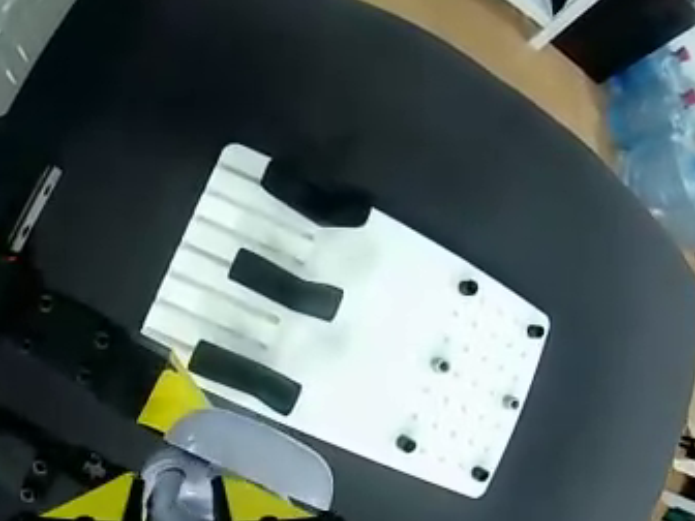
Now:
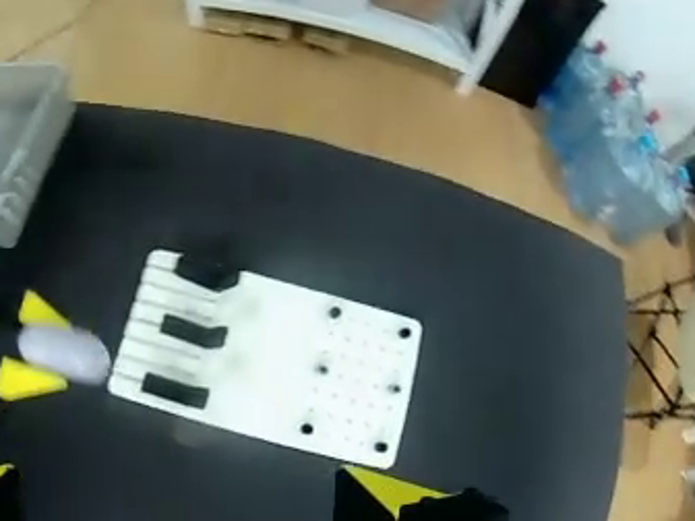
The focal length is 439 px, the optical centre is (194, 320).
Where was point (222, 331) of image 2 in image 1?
[333, 295]
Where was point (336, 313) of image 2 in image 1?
[469, 288]
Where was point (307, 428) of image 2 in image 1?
[405, 442]
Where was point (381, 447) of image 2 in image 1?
[479, 473]
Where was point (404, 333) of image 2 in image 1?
[534, 331]
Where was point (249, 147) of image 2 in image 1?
[373, 32]
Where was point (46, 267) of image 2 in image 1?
[55, 149]
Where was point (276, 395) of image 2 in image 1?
[376, 392]
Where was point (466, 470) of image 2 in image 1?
[545, 503]
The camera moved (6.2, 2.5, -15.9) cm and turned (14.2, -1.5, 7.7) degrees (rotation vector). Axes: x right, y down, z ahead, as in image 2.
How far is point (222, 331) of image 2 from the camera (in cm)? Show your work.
Match in image 1: (333, 295)
Lens distortion: small
Corrected for the turn = (333, 295) rotated by (-14.2, 1.5, -7.7) degrees = (350, 385)
Shift in x = 350 - 222 = 128 px
Pixels from centre = 350 - 194 = 156 px
Depth = (focal length × move right - pixels from centre × move ahead) / shift = (439 × 6.2 - 156 × (-15.9)) / 128 = (2721.8 - (-2480.4)) / 128 = 5202.2 / 128 = 40.6 cm
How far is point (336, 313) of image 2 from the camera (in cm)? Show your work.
Match in image 1: (469, 288)
Lens distortion: too large to triangulate
Depth by eye ≈ 42.2 cm
